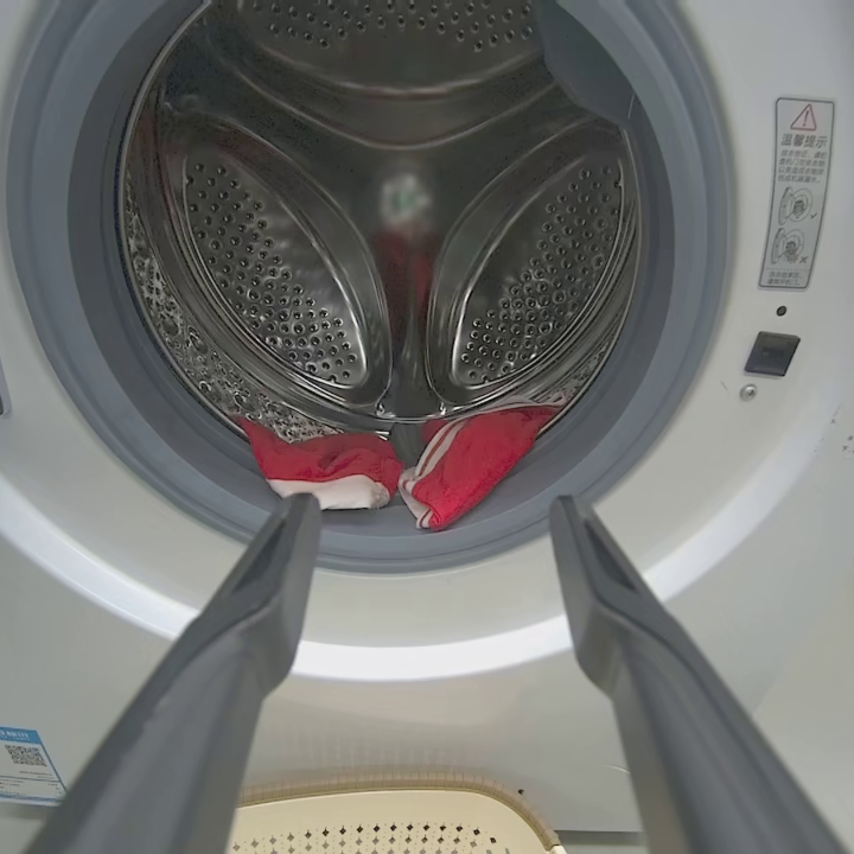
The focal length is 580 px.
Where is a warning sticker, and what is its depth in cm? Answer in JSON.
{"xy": [805, 116], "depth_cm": 22.8}
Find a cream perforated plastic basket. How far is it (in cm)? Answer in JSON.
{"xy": [405, 814], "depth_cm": 39.1}
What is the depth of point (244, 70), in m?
0.483
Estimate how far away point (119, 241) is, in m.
0.306
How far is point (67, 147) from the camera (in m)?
0.224
